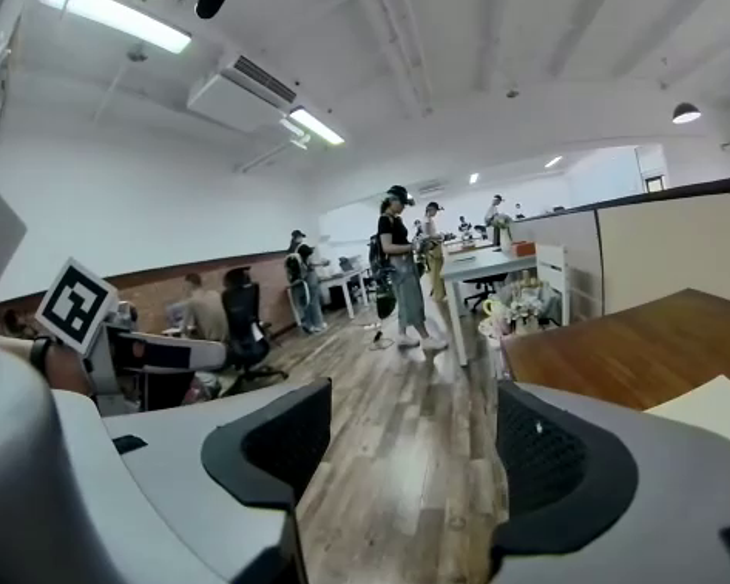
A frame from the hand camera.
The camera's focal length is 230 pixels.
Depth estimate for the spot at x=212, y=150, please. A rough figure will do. Around 270 cm.
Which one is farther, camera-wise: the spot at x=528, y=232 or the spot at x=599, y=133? The spot at x=599, y=133.
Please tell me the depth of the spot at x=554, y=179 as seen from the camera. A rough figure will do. Around 341 cm.
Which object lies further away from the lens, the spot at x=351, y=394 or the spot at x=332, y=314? The spot at x=332, y=314.
